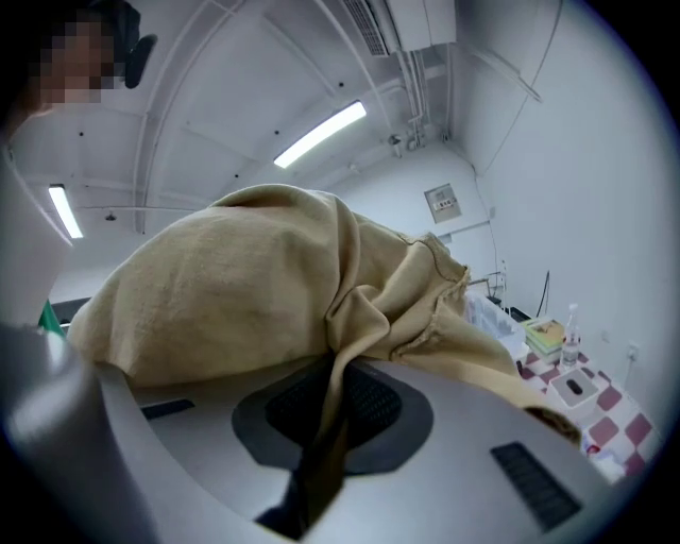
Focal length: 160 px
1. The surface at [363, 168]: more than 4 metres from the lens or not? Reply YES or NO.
NO
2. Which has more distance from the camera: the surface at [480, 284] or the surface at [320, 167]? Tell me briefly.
That's the surface at [320, 167].
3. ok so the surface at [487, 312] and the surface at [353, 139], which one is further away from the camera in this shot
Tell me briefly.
Probably the surface at [353, 139].
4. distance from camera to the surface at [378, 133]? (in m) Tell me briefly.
That's 2.0 metres.
